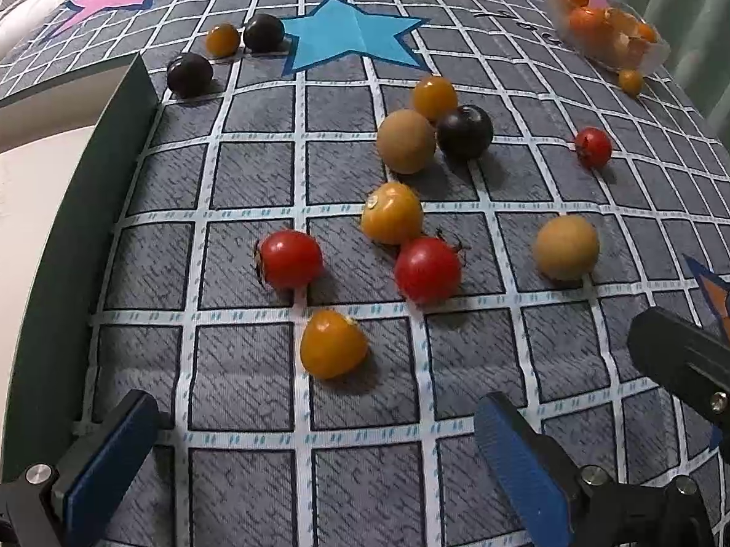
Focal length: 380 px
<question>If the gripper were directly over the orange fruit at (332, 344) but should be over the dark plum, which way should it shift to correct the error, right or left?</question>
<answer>right</answer>
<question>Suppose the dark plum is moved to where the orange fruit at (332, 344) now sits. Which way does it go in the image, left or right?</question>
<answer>left</answer>
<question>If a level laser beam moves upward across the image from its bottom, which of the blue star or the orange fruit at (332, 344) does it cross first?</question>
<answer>the orange fruit</answer>
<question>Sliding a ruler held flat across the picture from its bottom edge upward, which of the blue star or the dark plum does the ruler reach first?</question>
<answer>the dark plum</answer>
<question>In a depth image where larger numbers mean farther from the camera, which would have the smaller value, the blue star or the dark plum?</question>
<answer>the dark plum</answer>
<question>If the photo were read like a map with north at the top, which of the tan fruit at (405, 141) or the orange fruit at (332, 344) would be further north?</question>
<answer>the tan fruit</answer>
